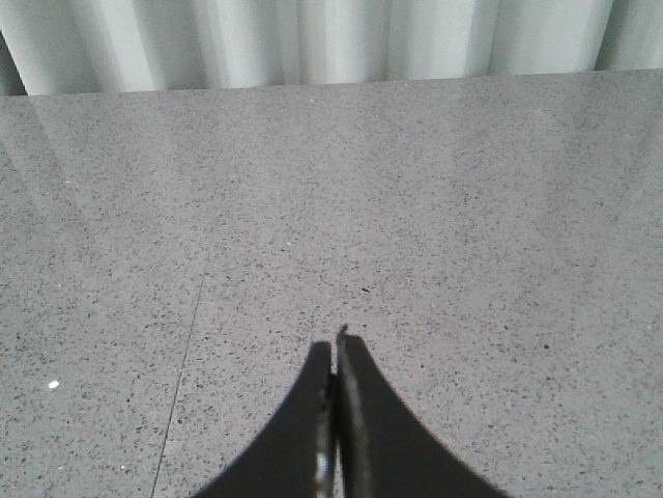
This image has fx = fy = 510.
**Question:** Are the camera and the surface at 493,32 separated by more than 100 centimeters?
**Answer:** No.

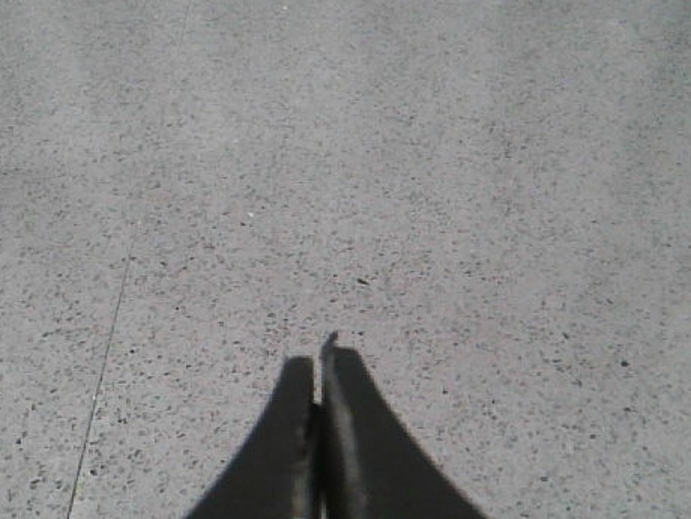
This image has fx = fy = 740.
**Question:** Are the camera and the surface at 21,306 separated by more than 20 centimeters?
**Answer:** Yes.

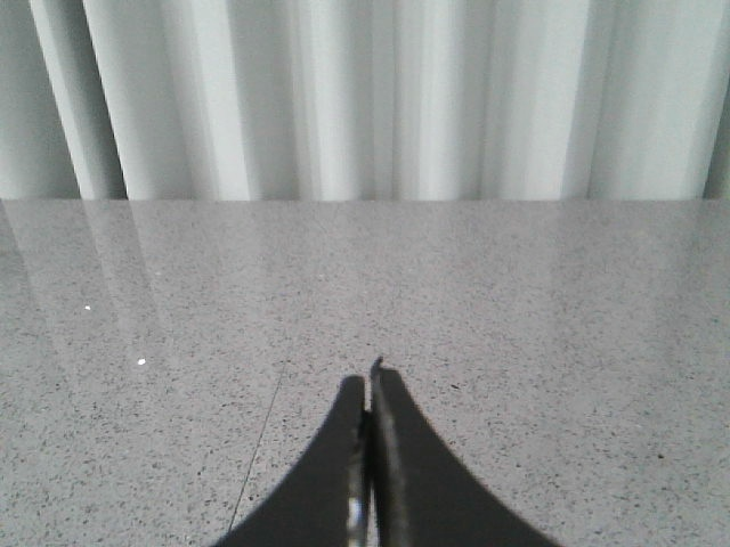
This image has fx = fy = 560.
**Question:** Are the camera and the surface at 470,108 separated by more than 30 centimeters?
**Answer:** Yes.

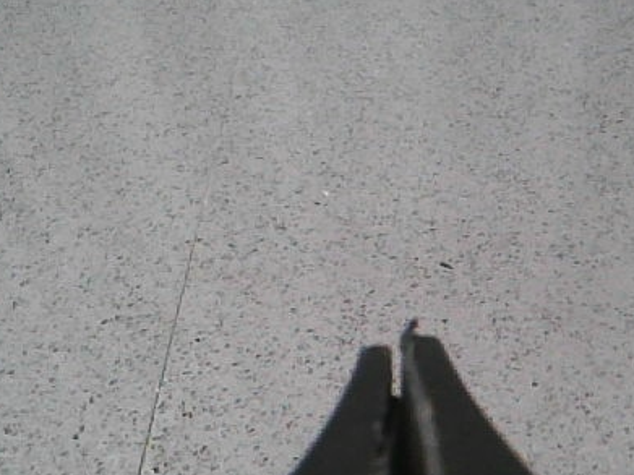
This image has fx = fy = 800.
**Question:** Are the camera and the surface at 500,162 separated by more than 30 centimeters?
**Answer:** Yes.

